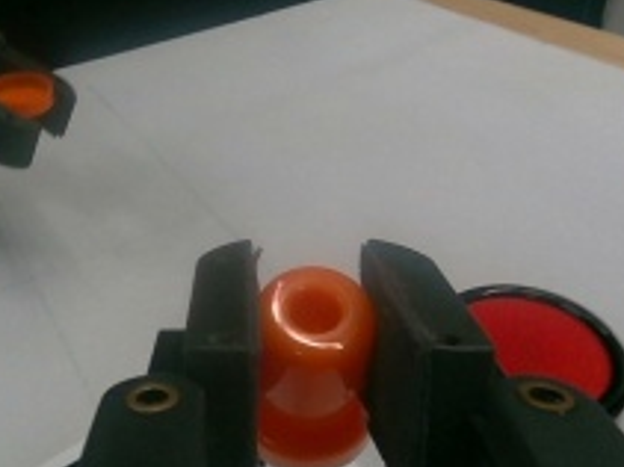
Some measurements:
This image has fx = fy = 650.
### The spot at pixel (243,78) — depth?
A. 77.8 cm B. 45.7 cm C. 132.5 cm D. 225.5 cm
B. 45.7 cm

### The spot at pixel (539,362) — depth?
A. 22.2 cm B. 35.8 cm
A. 22.2 cm

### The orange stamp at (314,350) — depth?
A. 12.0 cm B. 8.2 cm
B. 8.2 cm

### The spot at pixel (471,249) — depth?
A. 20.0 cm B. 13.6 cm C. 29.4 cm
C. 29.4 cm

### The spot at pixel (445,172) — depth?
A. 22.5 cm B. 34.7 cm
B. 34.7 cm

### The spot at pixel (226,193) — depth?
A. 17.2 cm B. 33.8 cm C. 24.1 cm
B. 33.8 cm

